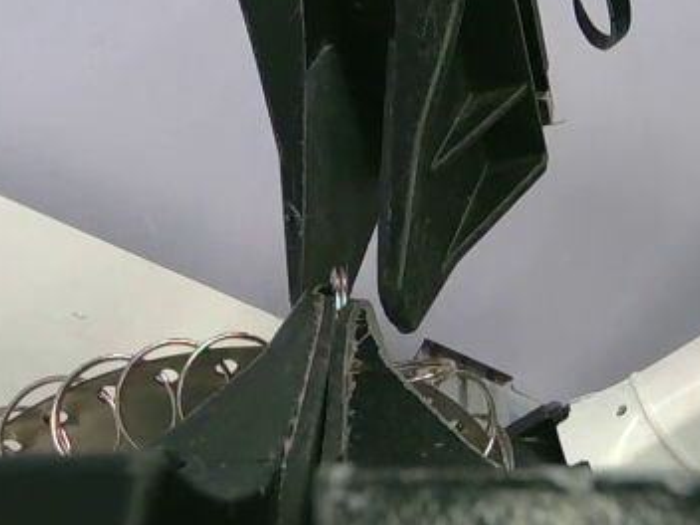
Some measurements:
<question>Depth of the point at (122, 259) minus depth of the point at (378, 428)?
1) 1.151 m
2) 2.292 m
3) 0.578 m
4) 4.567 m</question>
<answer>3</answer>
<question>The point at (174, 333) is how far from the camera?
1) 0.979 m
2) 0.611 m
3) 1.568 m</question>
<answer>2</answer>
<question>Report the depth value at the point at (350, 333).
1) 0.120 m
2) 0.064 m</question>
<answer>1</answer>
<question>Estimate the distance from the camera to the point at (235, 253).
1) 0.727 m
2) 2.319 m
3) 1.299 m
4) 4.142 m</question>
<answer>1</answer>
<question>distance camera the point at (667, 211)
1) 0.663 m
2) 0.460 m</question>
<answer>1</answer>
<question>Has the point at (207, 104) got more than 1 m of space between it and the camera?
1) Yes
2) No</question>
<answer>2</answer>
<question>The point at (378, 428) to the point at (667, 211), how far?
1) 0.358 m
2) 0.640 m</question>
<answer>2</answer>
